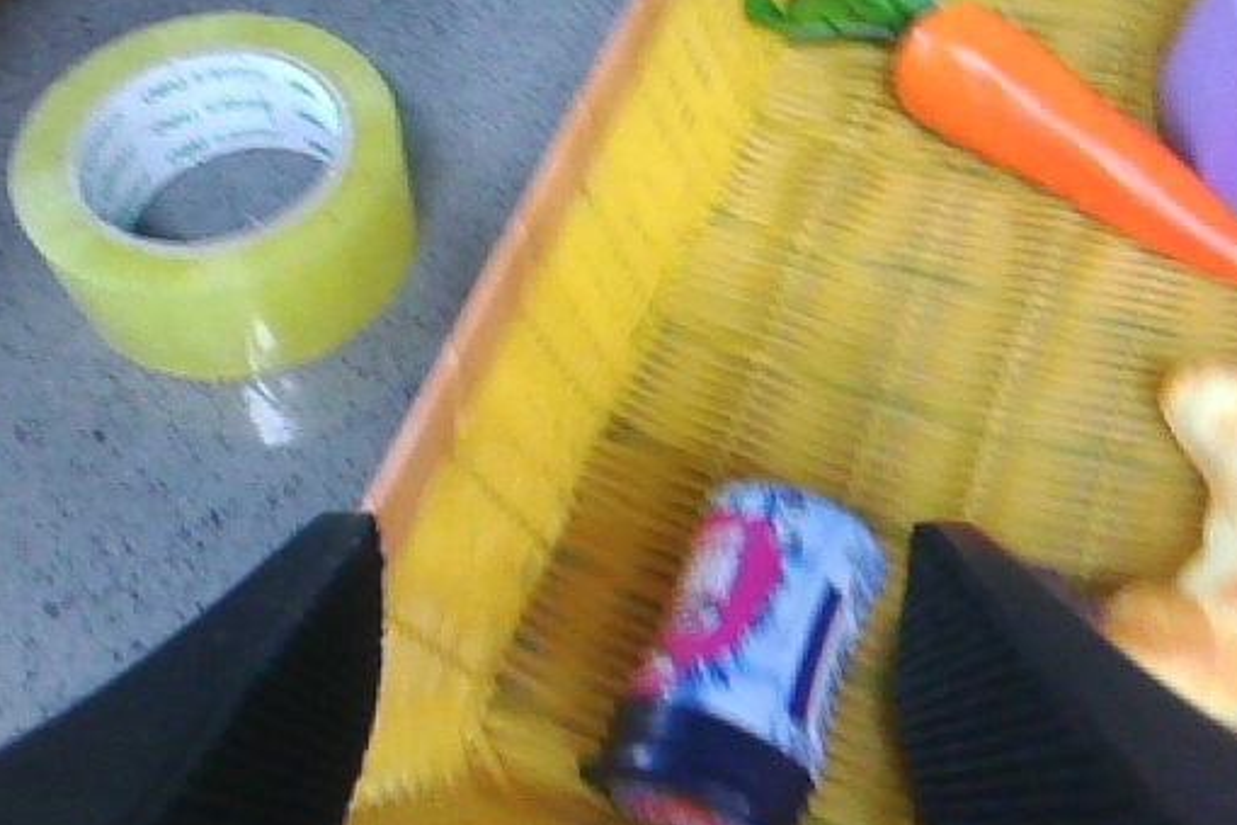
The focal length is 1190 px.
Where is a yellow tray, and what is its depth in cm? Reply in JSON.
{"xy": [753, 275], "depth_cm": 38.1}
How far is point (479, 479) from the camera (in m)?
0.291
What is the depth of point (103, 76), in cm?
36.9
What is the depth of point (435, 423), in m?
0.274
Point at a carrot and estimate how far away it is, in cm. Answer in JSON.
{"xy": [973, 76], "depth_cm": 38.5}
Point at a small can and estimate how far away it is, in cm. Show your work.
Pixel: (714, 748)
Edges: (663, 630), (832, 702)
Size in the image = sqrt((832 - 663)**2 + (702 - 630)**2) = 184 px
True size ~ 4.2 cm
Depth = focal length * true size / size in the image = 1190 * 4.2 / 184 = 27.2 cm
